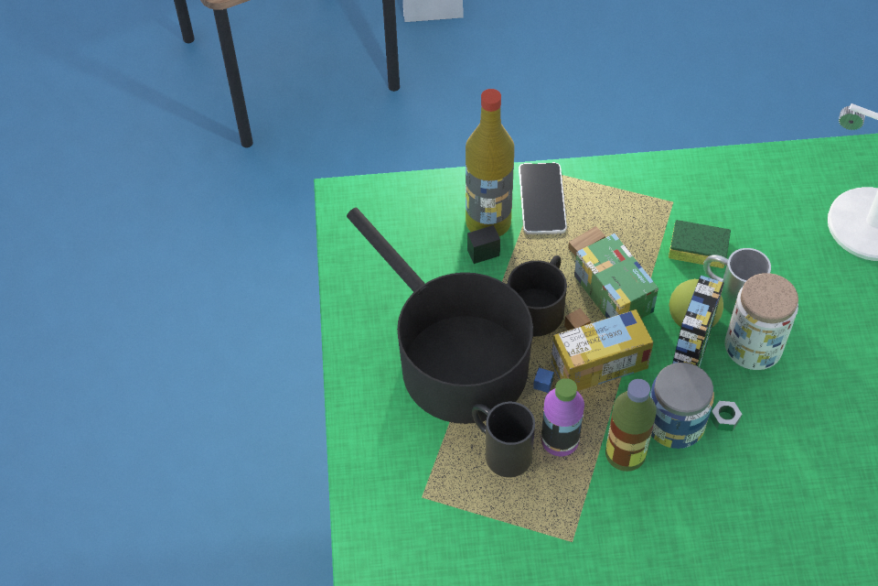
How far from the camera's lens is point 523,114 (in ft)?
10.42

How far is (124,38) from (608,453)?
1.92 m

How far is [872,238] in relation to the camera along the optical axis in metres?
2.19

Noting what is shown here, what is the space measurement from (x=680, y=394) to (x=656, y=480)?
13.9 cm

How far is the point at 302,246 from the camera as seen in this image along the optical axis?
116.92 inches

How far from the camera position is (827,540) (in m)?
1.91

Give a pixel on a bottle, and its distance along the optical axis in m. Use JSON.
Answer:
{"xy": [562, 418], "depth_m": 1.905}

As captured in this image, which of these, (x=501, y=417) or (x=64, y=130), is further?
(x=64, y=130)

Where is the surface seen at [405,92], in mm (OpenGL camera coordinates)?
(-80, 479, -3224)

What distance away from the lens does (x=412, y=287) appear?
2036 mm

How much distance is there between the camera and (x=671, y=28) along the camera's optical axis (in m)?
3.33

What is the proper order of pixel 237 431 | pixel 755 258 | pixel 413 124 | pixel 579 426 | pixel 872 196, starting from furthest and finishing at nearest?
pixel 413 124 → pixel 237 431 → pixel 872 196 → pixel 755 258 → pixel 579 426

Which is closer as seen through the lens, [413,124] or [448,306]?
[448,306]

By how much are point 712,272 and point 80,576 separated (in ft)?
4.29

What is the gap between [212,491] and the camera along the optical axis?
8.654 ft

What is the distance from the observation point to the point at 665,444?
78.34 inches

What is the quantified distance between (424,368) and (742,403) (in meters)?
0.48

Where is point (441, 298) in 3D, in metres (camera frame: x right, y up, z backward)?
(0.004, -0.009, -2.082)
